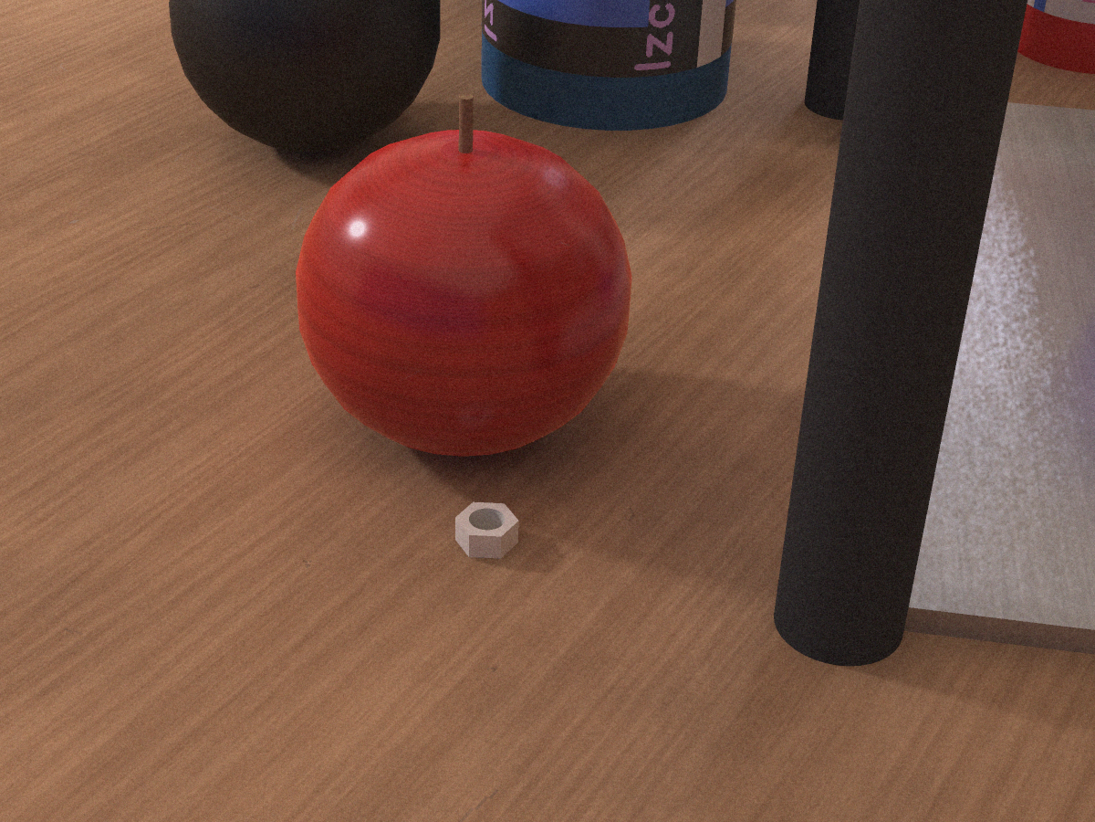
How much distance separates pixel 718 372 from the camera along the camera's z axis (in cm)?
34.7

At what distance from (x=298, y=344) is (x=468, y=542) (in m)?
0.080

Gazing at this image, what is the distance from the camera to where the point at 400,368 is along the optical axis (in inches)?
11.32

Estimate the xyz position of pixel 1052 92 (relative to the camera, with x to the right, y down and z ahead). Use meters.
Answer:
(0.145, -0.091, 0.481)

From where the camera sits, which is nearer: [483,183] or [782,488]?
[483,183]

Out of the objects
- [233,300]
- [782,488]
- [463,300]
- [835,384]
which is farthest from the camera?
[233,300]

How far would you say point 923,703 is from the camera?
0.871 feet

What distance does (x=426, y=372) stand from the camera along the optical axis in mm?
287

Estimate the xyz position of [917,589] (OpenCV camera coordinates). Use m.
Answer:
(0.062, 0.030, 0.281)

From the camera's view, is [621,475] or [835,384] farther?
[621,475]

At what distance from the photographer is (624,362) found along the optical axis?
0.349 m

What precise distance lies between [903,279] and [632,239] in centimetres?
16.6

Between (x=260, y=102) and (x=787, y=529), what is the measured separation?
18.9cm

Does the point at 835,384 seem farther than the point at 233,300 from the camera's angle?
No

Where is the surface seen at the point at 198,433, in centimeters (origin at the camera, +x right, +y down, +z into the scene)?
(-6.7, 0.4, 32.2)

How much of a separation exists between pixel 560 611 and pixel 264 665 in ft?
0.163

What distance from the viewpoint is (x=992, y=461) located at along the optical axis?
1.030 ft

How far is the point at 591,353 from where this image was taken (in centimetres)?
29.6

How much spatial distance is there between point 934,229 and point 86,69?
31.0 centimetres

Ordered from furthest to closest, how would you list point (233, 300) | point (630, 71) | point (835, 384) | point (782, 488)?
point (630, 71) → point (233, 300) → point (782, 488) → point (835, 384)

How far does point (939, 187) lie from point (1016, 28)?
23 millimetres

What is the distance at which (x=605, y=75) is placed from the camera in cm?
43.9

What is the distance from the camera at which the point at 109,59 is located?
0.477m
